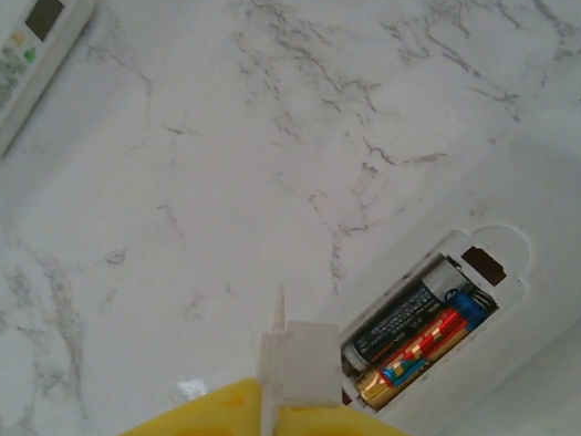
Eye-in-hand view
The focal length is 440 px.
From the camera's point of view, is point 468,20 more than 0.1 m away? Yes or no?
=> Yes
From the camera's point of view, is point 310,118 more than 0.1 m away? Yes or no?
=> Yes
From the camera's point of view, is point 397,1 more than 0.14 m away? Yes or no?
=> Yes
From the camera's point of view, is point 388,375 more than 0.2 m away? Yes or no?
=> No
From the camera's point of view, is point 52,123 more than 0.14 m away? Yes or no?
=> Yes
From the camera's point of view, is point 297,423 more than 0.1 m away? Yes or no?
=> No
